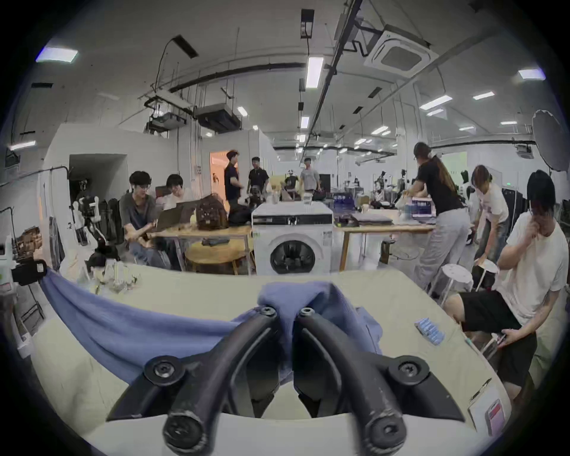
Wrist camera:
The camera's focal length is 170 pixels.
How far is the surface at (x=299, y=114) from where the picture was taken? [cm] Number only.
671.2
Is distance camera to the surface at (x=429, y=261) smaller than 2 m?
Yes.
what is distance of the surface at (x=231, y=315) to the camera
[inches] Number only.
23.2
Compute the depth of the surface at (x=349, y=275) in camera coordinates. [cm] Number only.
85.0
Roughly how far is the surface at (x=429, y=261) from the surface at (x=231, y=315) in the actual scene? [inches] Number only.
63.7
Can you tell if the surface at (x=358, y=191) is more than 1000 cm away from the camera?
No.
